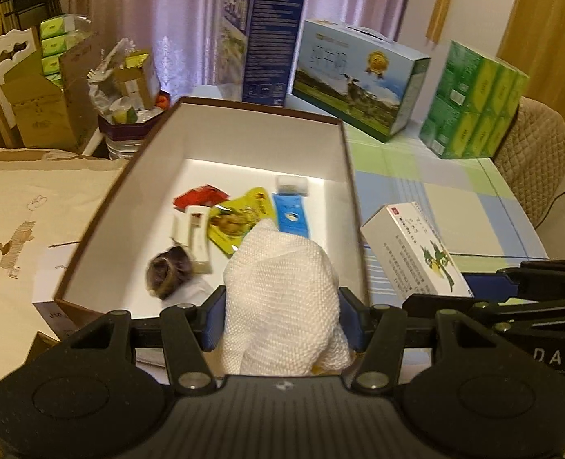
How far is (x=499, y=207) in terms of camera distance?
1.792ft

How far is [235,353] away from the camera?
0.12 m

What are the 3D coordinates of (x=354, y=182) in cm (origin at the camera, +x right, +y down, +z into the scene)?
(7.9, -5.1, 32.5)

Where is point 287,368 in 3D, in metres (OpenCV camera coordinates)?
(0.002, 0.055, 0.112)

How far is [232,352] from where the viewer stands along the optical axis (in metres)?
0.12

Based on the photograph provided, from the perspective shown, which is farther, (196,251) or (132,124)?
(132,124)

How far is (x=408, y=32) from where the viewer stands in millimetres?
1096

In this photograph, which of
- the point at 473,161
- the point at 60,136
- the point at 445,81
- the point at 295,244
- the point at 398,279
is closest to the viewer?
the point at 295,244

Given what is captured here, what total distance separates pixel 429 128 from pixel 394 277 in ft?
1.97

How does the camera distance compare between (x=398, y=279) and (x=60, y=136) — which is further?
(x=60, y=136)

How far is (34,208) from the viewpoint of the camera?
27.62 inches

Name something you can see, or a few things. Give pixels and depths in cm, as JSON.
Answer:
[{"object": "brown box", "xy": [349, 189], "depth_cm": 32.3}]

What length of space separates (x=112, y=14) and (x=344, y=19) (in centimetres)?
121.9

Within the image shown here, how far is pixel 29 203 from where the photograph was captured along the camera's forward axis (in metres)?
0.71

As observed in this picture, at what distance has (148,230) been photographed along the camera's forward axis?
1.249 ft

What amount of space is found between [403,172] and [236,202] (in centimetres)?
34.3

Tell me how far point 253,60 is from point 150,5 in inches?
48.75

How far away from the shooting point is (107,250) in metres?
0.27
